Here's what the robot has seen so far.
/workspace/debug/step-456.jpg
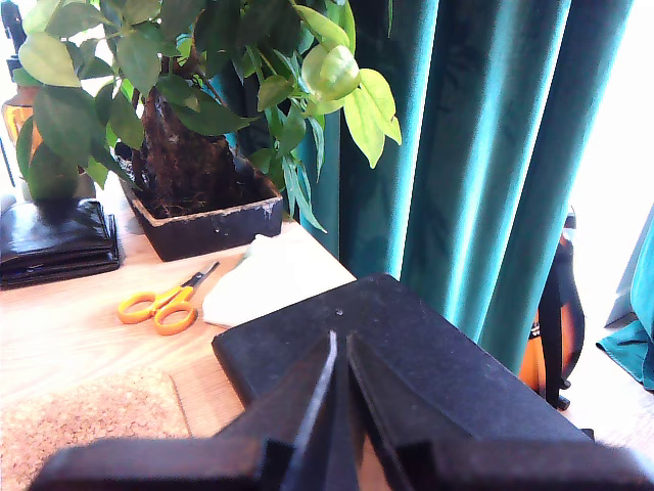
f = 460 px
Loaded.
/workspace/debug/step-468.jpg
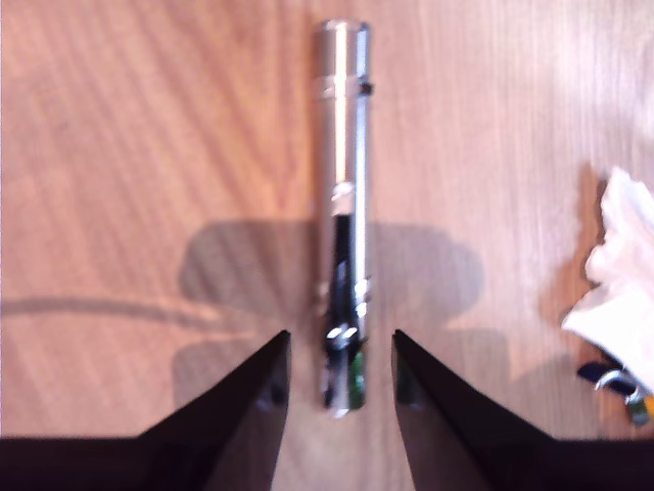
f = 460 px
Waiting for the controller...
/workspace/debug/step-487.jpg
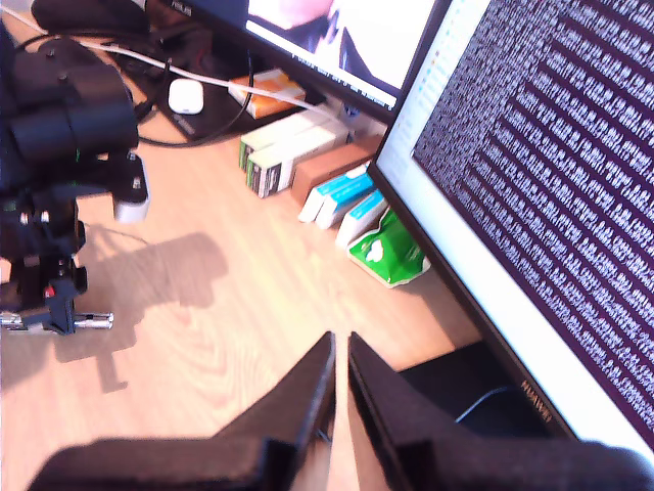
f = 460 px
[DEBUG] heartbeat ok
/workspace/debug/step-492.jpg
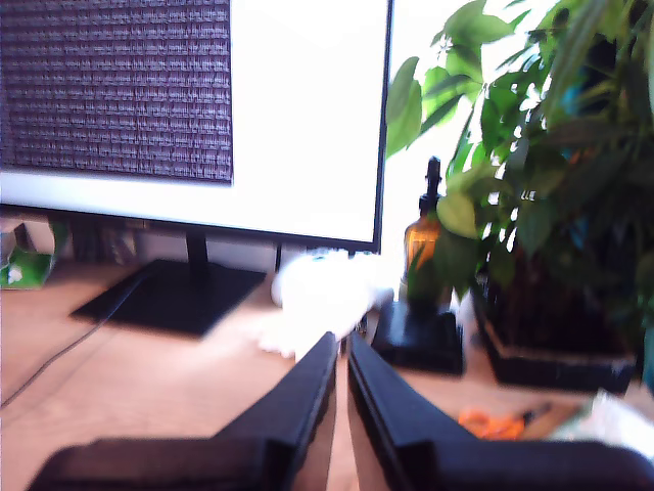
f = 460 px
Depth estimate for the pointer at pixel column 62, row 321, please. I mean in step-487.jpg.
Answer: 39.3 cm.
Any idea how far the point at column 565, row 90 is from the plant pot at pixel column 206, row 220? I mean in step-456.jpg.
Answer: 50.4 cm.
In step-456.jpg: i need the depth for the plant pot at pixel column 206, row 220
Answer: 40.5 cm.
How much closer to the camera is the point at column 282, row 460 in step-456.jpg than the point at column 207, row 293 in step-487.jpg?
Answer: 42.6 cm.
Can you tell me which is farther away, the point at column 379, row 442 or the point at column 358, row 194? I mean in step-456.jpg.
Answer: The point at column 358, row 194.
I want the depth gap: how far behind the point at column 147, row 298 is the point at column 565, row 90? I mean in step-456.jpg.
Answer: 25.6 cm.
